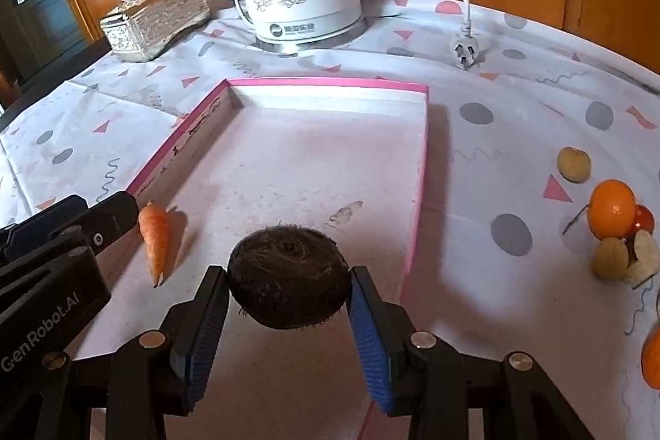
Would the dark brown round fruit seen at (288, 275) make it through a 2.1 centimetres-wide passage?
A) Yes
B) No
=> B) No
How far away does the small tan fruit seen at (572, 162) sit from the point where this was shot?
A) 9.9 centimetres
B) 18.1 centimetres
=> B) 18.1 centimetres
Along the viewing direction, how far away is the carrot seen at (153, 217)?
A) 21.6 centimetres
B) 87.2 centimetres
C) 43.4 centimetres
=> A) 21.6 centimetres
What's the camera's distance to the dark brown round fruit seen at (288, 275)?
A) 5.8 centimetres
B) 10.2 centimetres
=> B) 10.2 centimetres
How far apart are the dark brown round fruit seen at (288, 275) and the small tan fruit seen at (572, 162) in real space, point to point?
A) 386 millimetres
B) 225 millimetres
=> B) 225 millimetres
